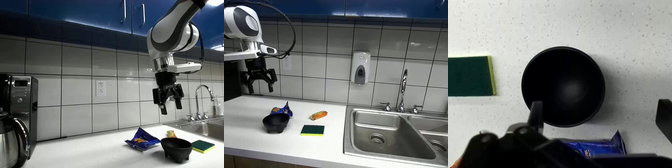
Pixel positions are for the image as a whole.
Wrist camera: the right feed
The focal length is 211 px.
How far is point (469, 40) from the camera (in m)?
0.368
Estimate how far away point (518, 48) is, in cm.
36.1
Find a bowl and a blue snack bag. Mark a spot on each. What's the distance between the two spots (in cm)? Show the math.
Bowl: at (564, 84), depth ~ 36.5 cm
Blue snack bag: at (595, 147), depth ~ 35.6 cm
Offset in the image plane ~ 11.9 cm
Depth offset = 36.5 - 35.6 = 0.9 cm
Total distance = sqrt(offset in the image plane**2 + depth offset**2) = sqrt(11.9**2 + 0.9**2) = 11.9 cm
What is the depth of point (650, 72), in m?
0.342
